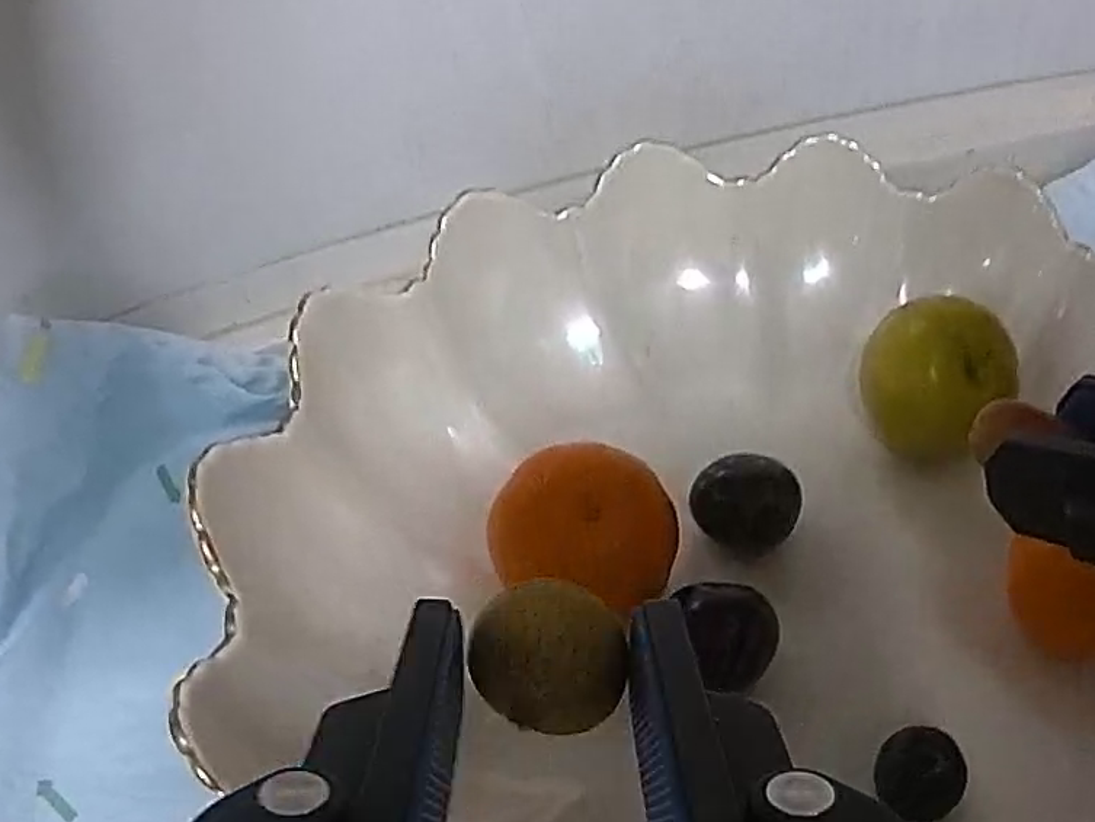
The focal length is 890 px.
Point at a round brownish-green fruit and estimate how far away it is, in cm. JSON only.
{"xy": [550, 658], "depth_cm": 11.2}
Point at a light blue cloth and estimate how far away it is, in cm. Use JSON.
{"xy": [92, 517], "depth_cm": 25.6}
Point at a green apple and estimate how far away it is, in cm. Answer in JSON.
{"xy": [938, 378], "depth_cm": 22.8}
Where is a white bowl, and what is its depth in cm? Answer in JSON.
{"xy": [325, 429], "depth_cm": 22.4}
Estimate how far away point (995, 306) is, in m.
0.256
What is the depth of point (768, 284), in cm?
28.3
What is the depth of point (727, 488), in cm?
22.7
